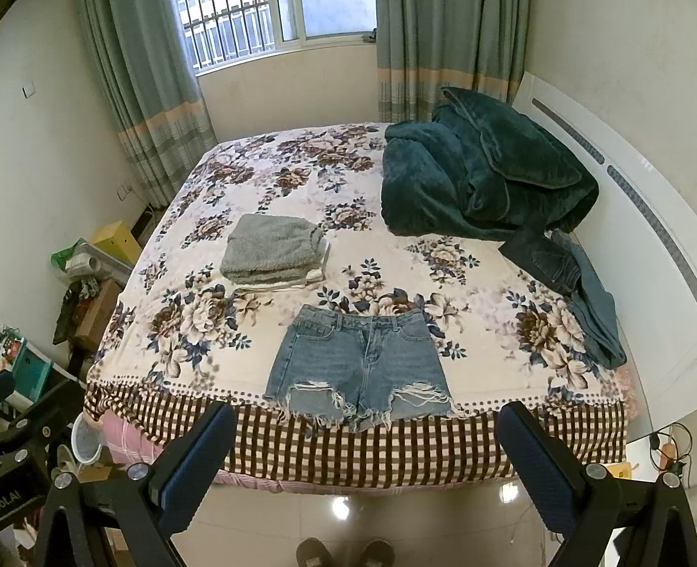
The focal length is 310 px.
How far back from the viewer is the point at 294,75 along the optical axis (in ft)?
5.677

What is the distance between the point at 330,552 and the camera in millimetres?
849

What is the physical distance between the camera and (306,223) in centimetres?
101.2

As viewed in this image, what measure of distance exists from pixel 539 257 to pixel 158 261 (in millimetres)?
1545

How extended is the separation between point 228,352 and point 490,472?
0.801 meters

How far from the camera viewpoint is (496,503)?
2.949 ft

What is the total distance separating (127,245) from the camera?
5.801 feet

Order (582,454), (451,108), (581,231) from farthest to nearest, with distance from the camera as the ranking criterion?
(451,108) → (581,231) → (582,454)

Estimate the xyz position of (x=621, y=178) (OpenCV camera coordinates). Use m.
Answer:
(1.016, -0.436, 0.799)

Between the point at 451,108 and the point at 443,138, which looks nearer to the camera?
the point at 443,138

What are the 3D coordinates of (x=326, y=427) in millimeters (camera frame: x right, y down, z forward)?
(-57, 349, 709)

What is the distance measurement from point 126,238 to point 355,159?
161.9 centimetres

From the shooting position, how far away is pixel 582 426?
619 millimetres

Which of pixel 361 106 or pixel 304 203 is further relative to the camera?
pixel 361 106

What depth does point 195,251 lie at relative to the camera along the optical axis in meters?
1.176

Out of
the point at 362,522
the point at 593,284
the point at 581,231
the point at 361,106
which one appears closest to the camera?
the point at 593,284

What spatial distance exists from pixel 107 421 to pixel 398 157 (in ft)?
4.778

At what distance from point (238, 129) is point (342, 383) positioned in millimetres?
2043

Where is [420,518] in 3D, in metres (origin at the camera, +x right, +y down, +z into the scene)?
(0.262, 0.879, 0.912)

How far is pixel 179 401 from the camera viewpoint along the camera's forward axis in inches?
30.39

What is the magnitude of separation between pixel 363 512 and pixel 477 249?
108.1 cm

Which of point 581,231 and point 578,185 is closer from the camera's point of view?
point 578,185

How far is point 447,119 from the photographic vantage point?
1275 millimetres
